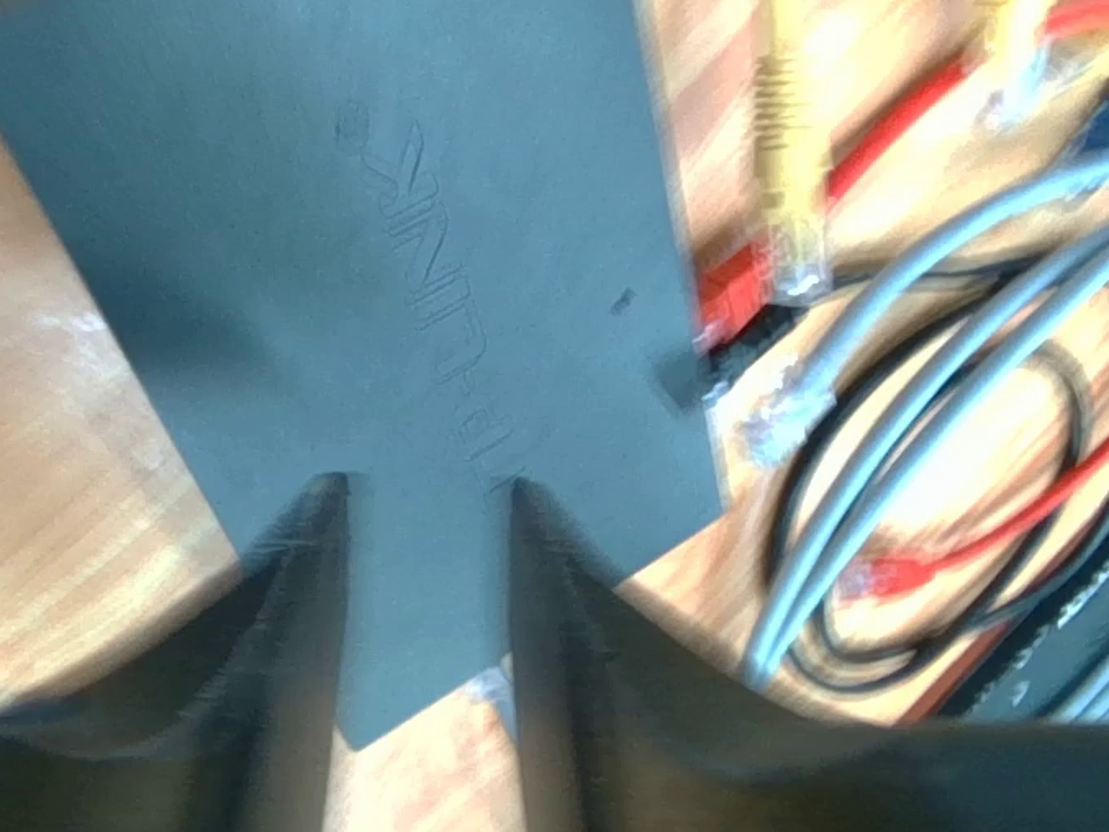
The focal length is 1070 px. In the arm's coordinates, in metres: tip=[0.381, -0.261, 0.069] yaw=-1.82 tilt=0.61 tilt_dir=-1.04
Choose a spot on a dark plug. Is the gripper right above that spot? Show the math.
Dark plug: at (755, 346)
Going straight down, the gripper lands at: (336, 403)
Offset right in the picture: about 0.105 m
Offset up in the picture: about -0.016 m, after correcting for the viewing angle (in raw pixels, the point is above the landing spot)
Picture right, in the arm's axes = (cos(yaw), sin(yaw)) = (cos(-1.82), sin(-1.82)) = (-0.247, -0.969)
Picture up, in the arm's axes = (-sin(yaw), cos(yaw)) = (0.969, -0.247)
Move = offset right * picture right + offset up * picture up = 0.105 * (-0.247, -0.969) + (-0.016) * (0.969, -0.247) = (-0.041, -0.098) m
New position = tip + move = (0.381, -0.261) + (-0.041, -0.098) = (0.340, -0.359) m
Length of the move = sqrt((-0.041)^2 + (-0.098)^2) = 0.106 m
Lined up (within 0.02 m)? 0.106 >= 0.02, so no
